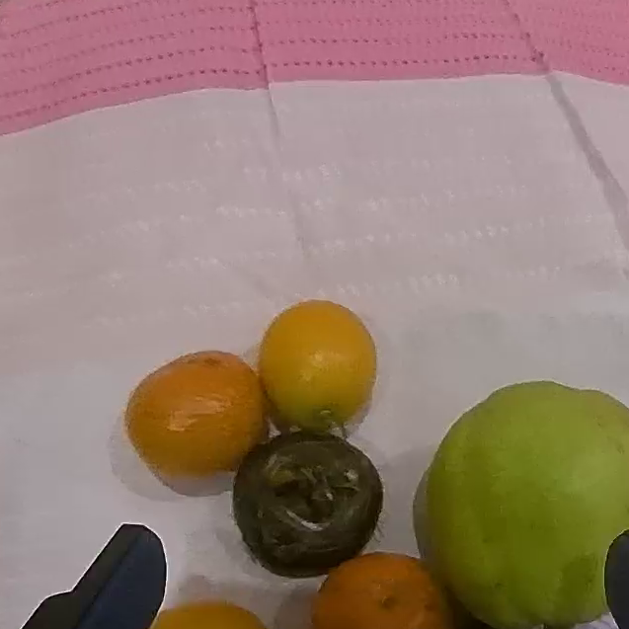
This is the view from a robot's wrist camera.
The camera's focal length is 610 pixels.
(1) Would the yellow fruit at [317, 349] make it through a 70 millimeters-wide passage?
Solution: Yes
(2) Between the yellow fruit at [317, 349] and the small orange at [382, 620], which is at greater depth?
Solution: The yellow fruit
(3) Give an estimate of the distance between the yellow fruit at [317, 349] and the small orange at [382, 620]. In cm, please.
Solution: 7.7 centimeters
